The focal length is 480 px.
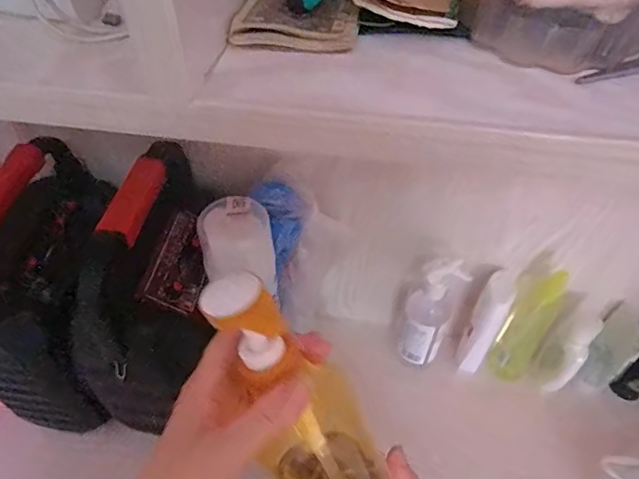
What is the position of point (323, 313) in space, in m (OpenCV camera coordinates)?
(0.005, 0.109, 0.717)

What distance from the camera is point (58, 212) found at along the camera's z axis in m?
0.507

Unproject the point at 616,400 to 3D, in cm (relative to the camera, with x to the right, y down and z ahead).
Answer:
(37.5, 20.5, 63.9)

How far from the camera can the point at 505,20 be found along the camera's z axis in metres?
0.194

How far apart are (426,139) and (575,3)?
0.076 m

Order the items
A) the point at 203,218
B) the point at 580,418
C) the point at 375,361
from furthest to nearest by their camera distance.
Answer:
the point at 375,361
the point at 580,418
the point at 203,218

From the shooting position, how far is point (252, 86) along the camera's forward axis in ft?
0.605

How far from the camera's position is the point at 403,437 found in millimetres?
701

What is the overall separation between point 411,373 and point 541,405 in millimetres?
171

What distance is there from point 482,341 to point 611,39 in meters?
0.493

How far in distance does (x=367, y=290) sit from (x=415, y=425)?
213 millimetres

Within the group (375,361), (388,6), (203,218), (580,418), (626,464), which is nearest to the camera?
(388,6)

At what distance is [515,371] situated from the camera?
65.3cm

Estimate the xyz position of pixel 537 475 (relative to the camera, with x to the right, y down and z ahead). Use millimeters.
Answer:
(268, 292, 615)

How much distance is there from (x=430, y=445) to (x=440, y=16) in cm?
62.3

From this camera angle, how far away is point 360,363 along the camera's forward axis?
2.469ft

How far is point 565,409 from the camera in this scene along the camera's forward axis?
2.091 ft

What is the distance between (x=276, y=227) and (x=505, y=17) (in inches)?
13.33

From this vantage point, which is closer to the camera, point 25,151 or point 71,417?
point 25,151

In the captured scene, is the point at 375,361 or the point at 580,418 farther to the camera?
the point at 375,361

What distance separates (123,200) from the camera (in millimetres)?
432

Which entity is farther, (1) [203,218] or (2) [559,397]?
(2) [559,397]

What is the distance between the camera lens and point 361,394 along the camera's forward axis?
0.743 metres
